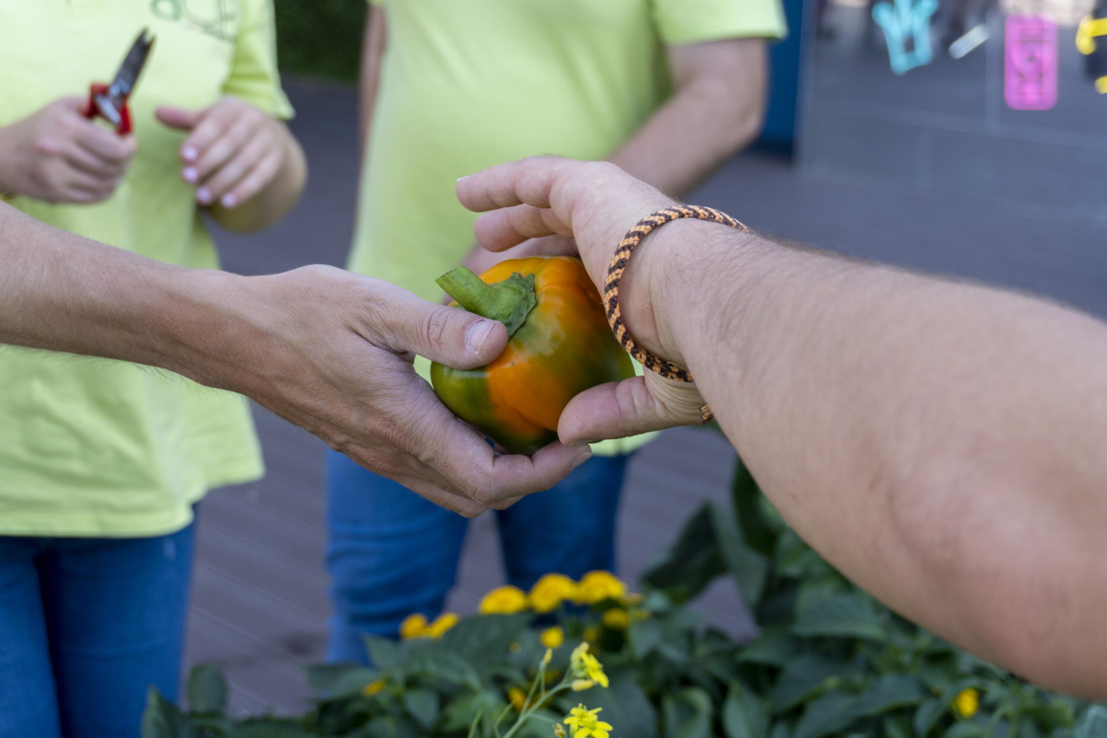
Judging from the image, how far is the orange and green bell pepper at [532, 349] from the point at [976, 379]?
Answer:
0.236 m
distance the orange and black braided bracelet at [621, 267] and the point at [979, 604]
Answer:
0.207 m
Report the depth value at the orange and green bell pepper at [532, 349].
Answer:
0.652 m
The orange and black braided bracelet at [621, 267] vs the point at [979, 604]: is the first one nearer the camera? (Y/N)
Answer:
N
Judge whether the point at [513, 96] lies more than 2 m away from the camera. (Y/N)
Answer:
N
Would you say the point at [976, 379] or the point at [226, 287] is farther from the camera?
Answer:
The point at [226, 287]
